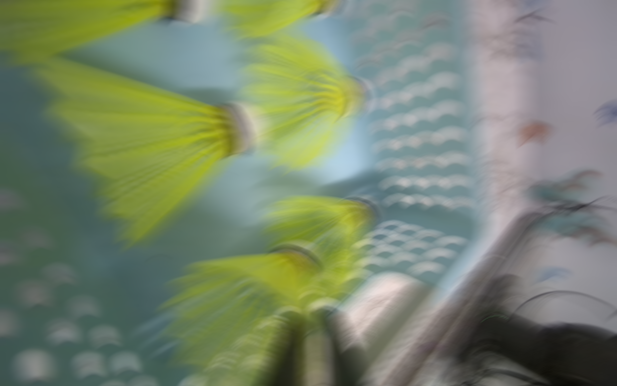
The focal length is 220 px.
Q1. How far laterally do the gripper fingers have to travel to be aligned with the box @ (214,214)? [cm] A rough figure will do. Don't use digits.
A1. Six centimetres left.

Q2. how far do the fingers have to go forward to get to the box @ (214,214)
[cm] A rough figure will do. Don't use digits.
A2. Five centimetres.

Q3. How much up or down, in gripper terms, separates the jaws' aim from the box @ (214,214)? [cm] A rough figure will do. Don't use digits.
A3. Two centimetres up.

